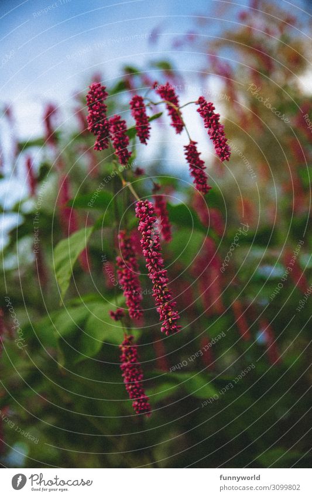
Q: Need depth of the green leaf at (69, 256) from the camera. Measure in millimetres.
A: About 496 millimetres.
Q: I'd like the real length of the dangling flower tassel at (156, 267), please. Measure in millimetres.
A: About 84 millimetres.
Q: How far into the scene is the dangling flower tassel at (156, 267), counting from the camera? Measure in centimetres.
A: About 40.9 centimetres.
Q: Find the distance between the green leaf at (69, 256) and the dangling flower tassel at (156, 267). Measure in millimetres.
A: About 109 millimetres.
